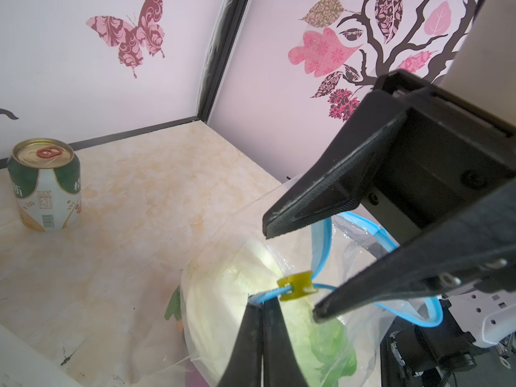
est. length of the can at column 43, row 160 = 11.8 centimetres
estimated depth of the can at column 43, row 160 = 25.7 centimetres
